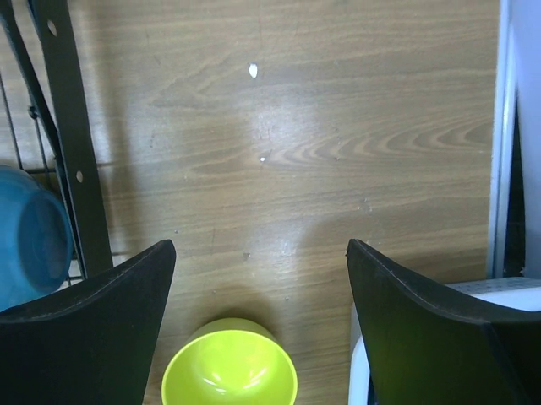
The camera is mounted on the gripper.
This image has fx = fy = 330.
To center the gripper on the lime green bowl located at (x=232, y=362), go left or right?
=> left
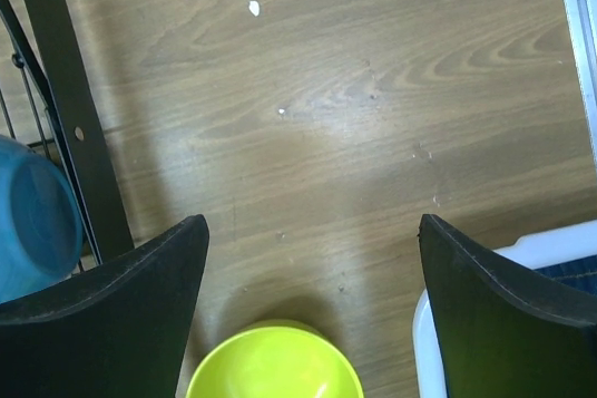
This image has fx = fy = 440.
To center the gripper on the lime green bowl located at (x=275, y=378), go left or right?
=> left
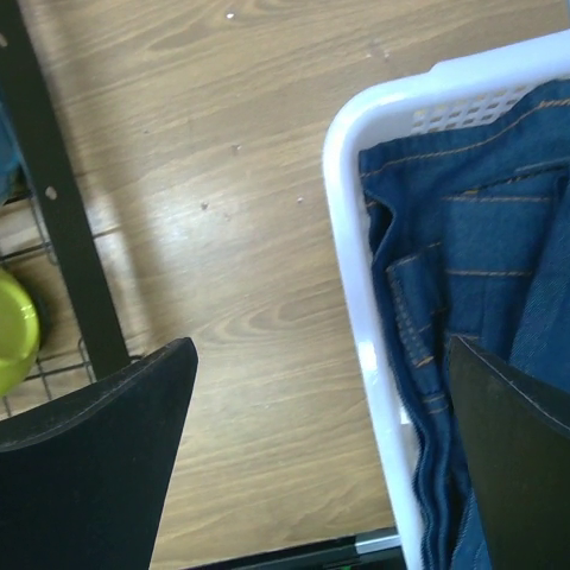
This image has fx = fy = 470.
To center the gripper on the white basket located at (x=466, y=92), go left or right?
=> right
